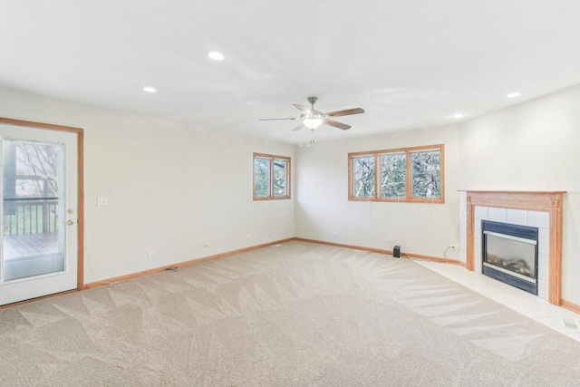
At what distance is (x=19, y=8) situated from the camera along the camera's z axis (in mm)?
1830

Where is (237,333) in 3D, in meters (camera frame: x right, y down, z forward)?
(-0.52, 1.38, 2.74)

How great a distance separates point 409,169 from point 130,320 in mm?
5414

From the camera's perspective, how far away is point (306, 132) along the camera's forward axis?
5895mm

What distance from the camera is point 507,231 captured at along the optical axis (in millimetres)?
4180

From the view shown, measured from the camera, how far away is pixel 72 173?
3.85m

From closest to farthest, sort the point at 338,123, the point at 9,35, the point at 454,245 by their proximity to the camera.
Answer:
the point at 9,35 → the point at 338,123 → the point at 454,245

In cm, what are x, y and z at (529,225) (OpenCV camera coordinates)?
(329, 44, 380)

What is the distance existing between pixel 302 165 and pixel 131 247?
4.47 metres

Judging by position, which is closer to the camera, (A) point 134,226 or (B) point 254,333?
(B) point 254,333

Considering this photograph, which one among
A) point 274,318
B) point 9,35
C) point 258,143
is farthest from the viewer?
point 258,143

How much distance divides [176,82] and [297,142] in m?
4.27

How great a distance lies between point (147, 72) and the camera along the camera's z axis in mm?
2826

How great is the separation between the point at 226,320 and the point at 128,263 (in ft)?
7.68

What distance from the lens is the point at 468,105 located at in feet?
13.2

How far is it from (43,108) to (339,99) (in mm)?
3872

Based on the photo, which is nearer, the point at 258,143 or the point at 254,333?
the point at 254,333

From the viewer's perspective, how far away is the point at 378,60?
2.56 meters

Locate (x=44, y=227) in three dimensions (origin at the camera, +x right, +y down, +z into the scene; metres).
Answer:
(-3.27, 0.46, 3.69)

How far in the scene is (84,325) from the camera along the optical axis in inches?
114

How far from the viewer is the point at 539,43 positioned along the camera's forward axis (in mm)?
2283

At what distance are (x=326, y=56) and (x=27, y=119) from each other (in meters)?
3.81
